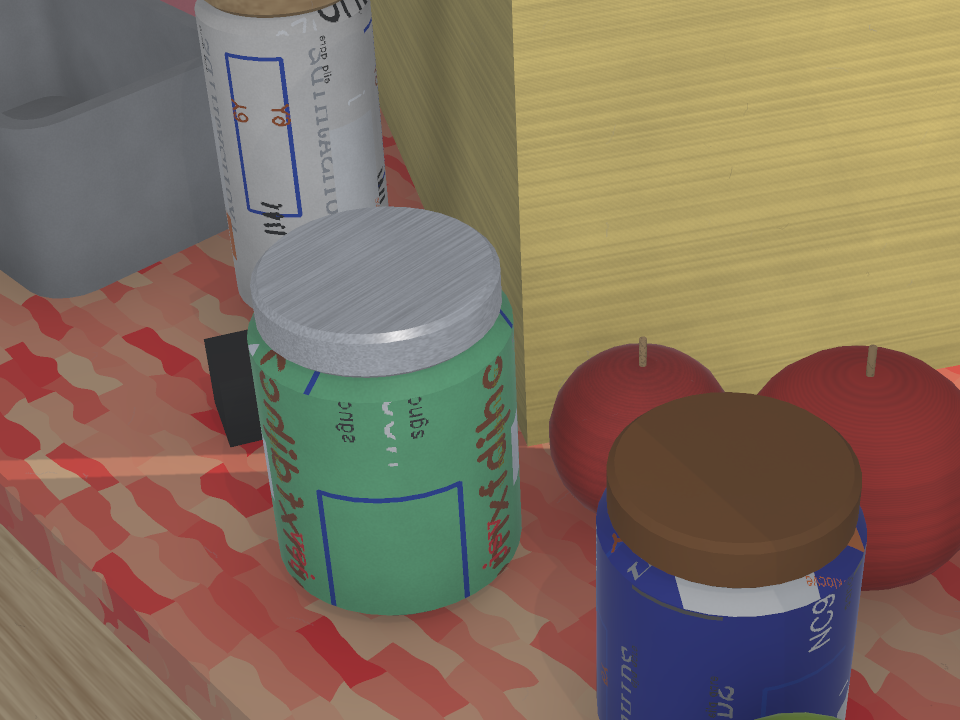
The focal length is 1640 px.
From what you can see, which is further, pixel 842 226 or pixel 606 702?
pixel 842 226

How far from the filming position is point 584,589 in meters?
0.525

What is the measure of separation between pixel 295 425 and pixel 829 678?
0.166 m

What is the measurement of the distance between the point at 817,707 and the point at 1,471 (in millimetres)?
306

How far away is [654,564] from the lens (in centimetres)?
41.2

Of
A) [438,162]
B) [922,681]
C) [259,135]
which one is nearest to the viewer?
[922,681]

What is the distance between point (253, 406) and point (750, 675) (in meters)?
0.234

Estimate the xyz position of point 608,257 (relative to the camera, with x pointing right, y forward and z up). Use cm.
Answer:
(4.3, 54.9, 3.4)

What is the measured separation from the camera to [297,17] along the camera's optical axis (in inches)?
22.78

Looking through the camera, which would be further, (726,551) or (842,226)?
(842,226)

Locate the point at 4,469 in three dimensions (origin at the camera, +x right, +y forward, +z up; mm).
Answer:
(-170, 589, -39)

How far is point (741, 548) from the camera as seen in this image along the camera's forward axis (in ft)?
1.309

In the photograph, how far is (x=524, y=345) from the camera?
22.08 inches

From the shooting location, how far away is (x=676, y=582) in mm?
412

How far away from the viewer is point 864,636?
503mm

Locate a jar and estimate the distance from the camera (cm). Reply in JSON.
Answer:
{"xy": [727, 563], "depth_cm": 40.1}

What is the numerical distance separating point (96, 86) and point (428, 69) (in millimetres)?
221

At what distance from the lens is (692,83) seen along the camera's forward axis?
1.702 feet
